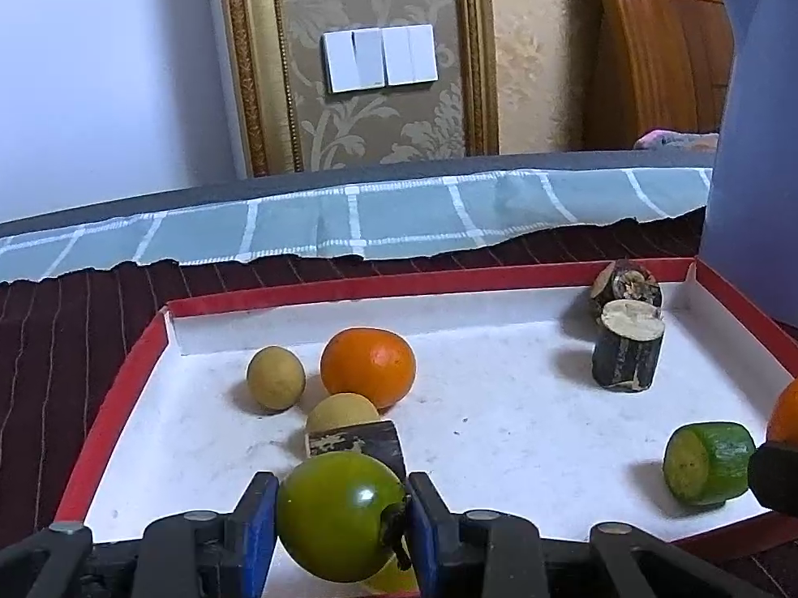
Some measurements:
Query: A rope from the camera is just long enough to reach the small yellowish fruit seen at (x=276, y=378). Would it reach the green tomato seen at (x=335, y=498) too?
Result: Yes.
Query: Suppose the green tomato seen at (x=335, y=498) were placed in the small yellowish fruit seen at (x=276, y=378)'s spot. Would it appear smaller in the camera image than it does now?
Result: Yes.
